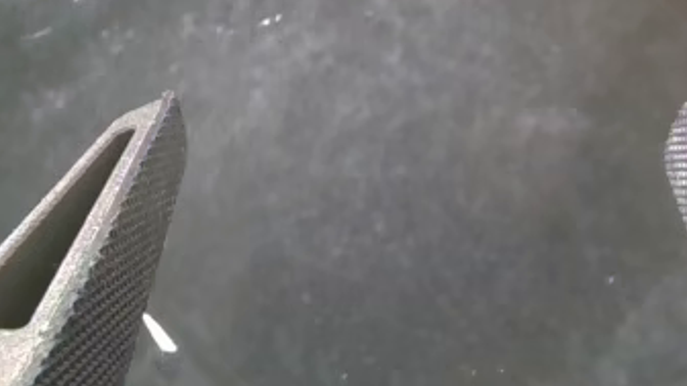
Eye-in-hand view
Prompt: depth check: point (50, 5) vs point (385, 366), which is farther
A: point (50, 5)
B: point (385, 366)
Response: A

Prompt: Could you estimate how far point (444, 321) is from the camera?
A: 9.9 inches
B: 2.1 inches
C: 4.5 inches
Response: A

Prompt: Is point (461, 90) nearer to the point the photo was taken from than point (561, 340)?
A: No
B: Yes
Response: A

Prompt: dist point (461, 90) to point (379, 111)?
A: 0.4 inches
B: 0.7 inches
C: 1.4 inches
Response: C

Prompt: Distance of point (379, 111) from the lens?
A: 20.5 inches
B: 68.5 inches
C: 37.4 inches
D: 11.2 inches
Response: D

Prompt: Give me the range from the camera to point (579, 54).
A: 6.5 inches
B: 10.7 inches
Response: B

